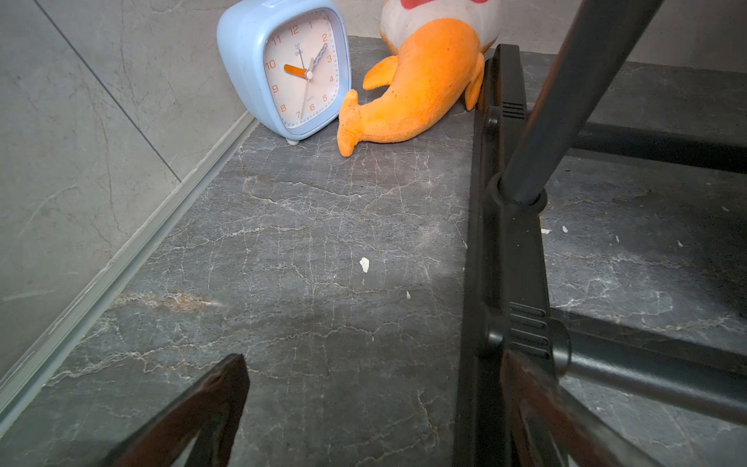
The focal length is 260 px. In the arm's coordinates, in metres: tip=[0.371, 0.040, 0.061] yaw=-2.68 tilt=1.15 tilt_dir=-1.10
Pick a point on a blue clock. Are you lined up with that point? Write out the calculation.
Blue clock: pixel (284, 49)
Spot straight below the gripper: (376, 392)
Error right in the picture ≈ -0.063 m
Error up in the picture ≈ 0.193 m
Picture right, in the arm's axes = (cos(yaw), sin(yaw)) = (cos(-2.68), sin(-2.68)) = (-0.895, -0.445)
Picture up, in the arm's axes = (-sin(yaw), cos(yaw)) = (0.445, -0.895)
Move = error right × picture right + error up × picture up = -0.063 × (-0.895, -0.445) + 0.193 × (0.445, -0.895) = (0.142, -0.145) m
Target = tip + move = (0.371, 0.040) + (0.142, -0.145) = (0.513, -0.105) m
Length of the move = √(0.142² + (-0.145)²) = 0.203 m
Lined up (within 0.02 m)? 0.203 ≥ 0.02, so no
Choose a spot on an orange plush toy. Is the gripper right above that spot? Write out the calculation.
Orange plush toy: pixel (437, 34)
Spot straight below the gripper: (376, 392)
Error right in the picture ≈ 0.055 m
Error up in the picture ≈ 0.229 m
Picture right, in the arm's axes = (cos(yaw), sin(yaw)) = (cos(-2.68), sin(-2.68)) = (-0.895, -0.445)
Picture up, in the arm's axes = (-sin(yaw), cos(yaw)) = (0.445, -0.895)
Move = error right × picture right + error up × picture up = 0.055 × (-0.895, -0.445) + 0.229 × (0.445, -0.895) = (0.053, -0.229) m
Target = tip + move = (0.371, 0.040) + (0.053, -0.229) = (0.424, -0.189) m
Length of the move = √(0.053² + (-0.229)²) = 0.235 m
Lined up (within 0.02 m)? 0.235 ≥ 0.02, so no
